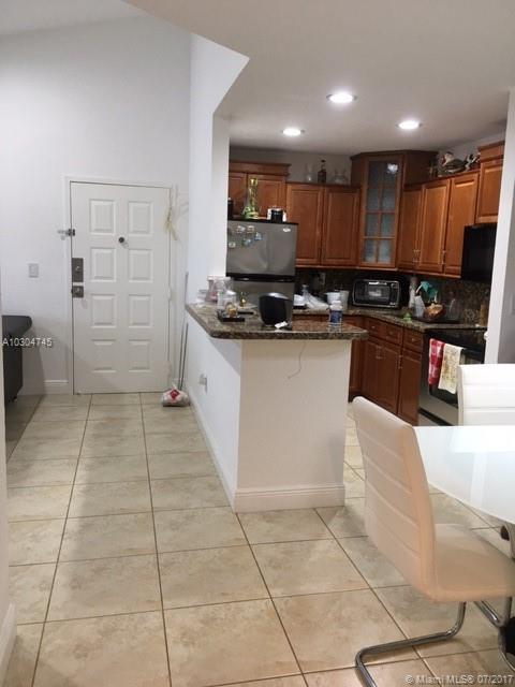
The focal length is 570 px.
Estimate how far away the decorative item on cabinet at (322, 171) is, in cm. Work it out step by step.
Opposite edges: (322, 159), (321, 184)
Real size ≈ 23.2 cm
Apparent size = √((322 - 321)² + (184 - 159)²) = 25 px
Depth = focal length · real size / apparent size = 570 · 23.2 / 25 = 529.0 cm
